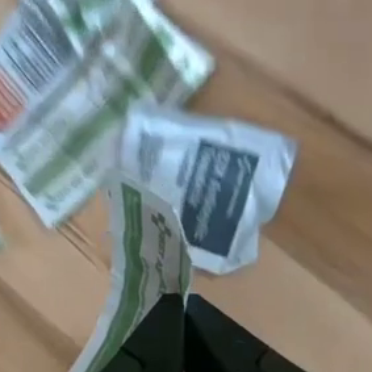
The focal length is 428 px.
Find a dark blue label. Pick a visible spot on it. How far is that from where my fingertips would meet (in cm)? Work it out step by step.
Where the fingertips would meet: at (187, 309), depth ≈ 10.9 cm
Dark blue label: at (224, 187), depth ≈ 13.9 cm
Forward = object depth − fingertip depth = 13.9 − 10.9 = 3.0 cm
Right of the fingertips ≈ 1.5 cm
Down from the fingertips ≈ -3.4 cm
Distance = √(forward² + right² + down²) = √(3.0² + 1.5² + (-3.4)²) = 4.8 cm
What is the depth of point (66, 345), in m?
0.18
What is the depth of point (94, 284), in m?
0.17
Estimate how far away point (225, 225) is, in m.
0.14
